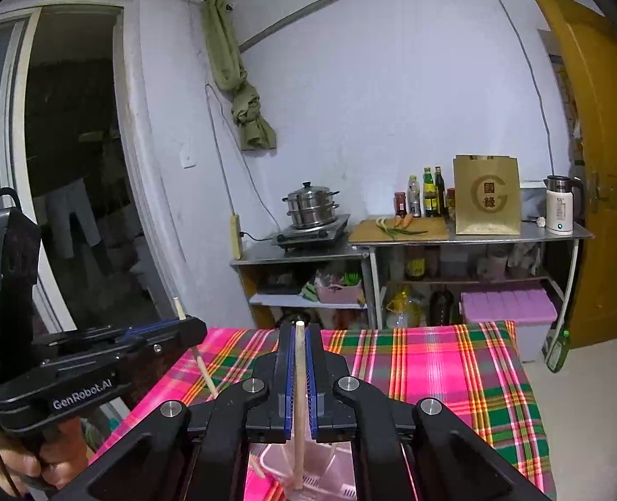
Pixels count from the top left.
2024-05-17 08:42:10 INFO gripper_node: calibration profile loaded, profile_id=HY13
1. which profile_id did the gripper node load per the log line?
The log line shows profile_id HY13.
2. In terms of distance to the camera, which is greater: the spot at (x=253, y=256) or the dark doorway at (x=79, y=184)?
dark doorway at (x=79, y=184)
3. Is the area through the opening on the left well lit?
No, it's much darker than the rest of the room.
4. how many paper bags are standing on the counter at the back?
There is one paper bag.
5. Does the spot at (x=378, y=282) appear deeper in the image than the spot at (x=319, y=175)?
No.
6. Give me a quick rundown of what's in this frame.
It's a room with pale walls, where a table covered in a bright plaid cloth sits in front of counters holding cookware, bottles and a paper bag. Black gripper hardware fills the foreground, with a hand visible at the lower left. There's a dark opening on the left and a brown door on the right.
